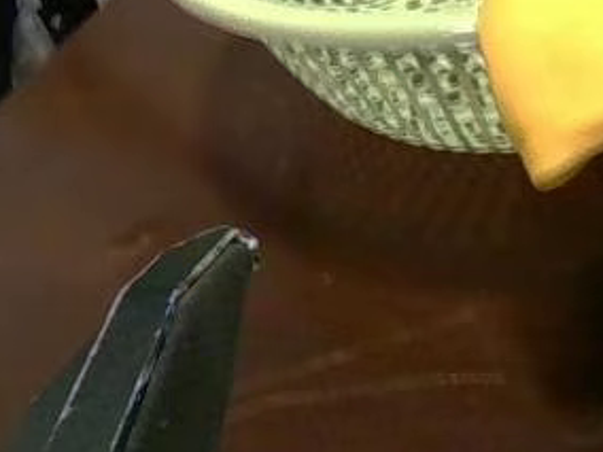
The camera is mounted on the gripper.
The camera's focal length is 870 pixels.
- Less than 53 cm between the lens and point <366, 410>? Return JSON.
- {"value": true}
